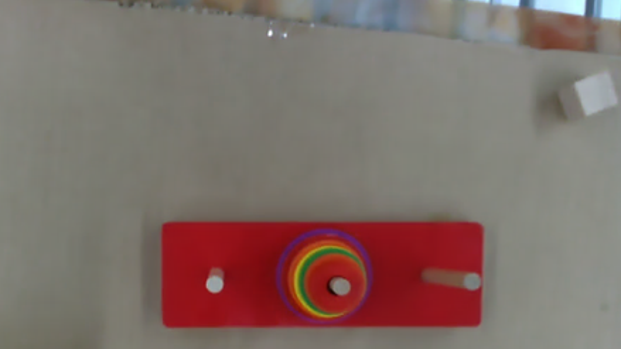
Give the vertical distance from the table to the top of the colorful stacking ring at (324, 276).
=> The top of the colorful stacking ring at (324, 276) is 0.069 m above the table.
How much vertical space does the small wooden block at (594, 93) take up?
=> As it sits, the small wooden block at (594, 93) is 0.019 m tall.
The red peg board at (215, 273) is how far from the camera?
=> The red peg board at (215, 273) sits 0.343 m from the camera.
